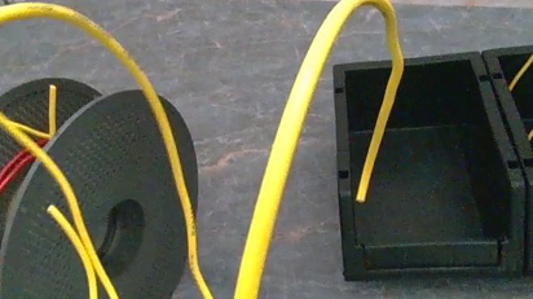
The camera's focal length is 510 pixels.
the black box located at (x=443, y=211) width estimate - 12.1 cm
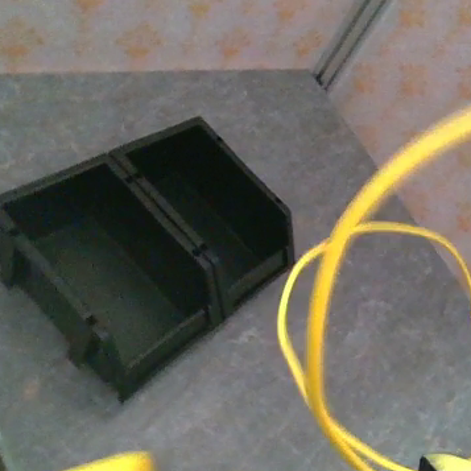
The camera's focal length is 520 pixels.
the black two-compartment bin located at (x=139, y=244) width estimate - 23.9 cm
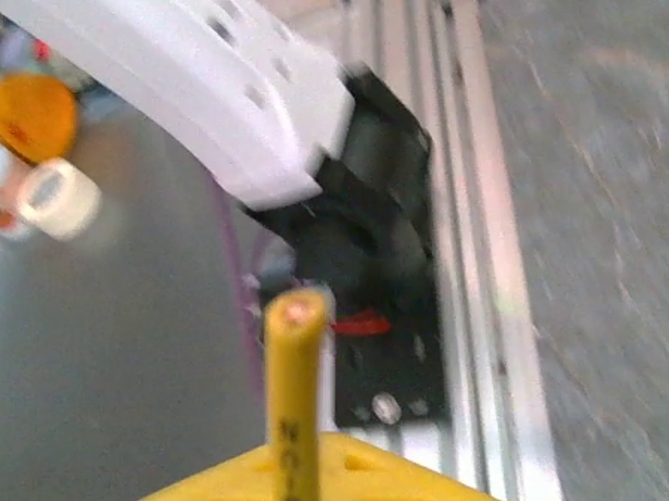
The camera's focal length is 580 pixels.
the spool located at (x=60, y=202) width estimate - 7.6 cm
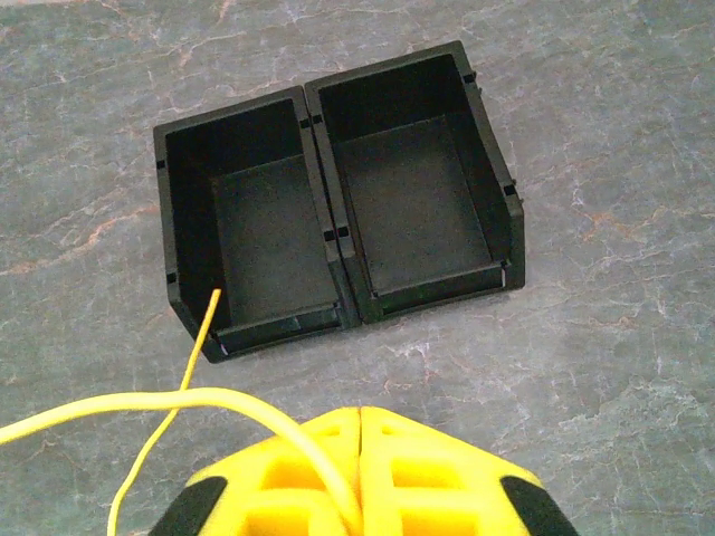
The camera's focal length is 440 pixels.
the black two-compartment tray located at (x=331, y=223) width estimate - 23.9 cm
